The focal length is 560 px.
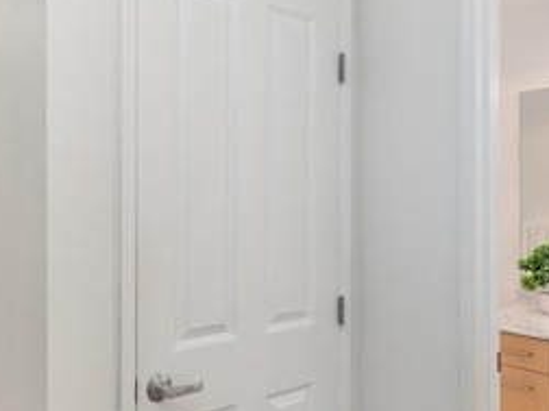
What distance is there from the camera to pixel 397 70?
1794 millimetres

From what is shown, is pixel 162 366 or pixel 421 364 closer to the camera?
pixel 162 366

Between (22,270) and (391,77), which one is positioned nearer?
(22,270)

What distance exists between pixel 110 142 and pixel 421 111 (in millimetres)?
948

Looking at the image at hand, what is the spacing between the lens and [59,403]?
1196 mm

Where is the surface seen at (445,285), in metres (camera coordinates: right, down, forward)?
(0.49, 0.23, 1.67)

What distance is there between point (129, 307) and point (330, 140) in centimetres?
85

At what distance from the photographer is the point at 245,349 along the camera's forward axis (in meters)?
1.56

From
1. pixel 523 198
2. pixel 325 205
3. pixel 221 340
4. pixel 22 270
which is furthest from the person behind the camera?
pixel 523 198

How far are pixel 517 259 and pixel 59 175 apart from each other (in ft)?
8.78

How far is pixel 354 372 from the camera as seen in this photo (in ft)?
6.13

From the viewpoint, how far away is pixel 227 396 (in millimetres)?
1524

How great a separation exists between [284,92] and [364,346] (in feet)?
2.86

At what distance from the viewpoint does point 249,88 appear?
5.18 feet

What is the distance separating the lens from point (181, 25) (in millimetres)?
1427

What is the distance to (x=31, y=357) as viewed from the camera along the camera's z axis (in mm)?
1239

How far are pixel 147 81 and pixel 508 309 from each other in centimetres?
242

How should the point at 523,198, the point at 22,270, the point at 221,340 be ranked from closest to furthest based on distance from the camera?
1. the point at 22,270
2. the point at 221,340
3. the point at 523,198

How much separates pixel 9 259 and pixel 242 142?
0.69 m

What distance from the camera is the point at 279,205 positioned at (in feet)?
5.46

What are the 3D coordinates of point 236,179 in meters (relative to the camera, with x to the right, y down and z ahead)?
(-0.11, -0.07, 1.55)

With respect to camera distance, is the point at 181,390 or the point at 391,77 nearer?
the point at 181,390

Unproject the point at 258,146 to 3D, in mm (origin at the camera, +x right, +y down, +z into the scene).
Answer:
(-55, -168, 1604)
